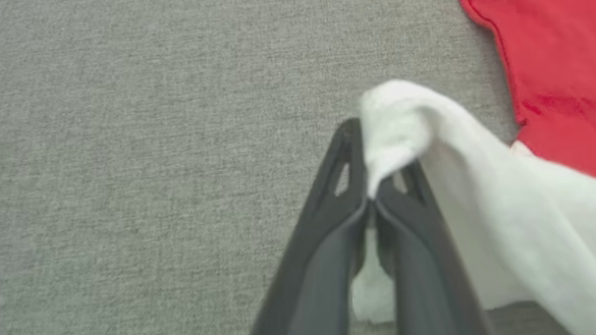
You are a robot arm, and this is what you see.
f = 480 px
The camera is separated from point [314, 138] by 176 mm.
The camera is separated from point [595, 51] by 172 mm.
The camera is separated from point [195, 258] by 163 mm.
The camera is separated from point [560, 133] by 158 mm.
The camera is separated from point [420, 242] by 73 mm.
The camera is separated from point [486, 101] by 174 mm.
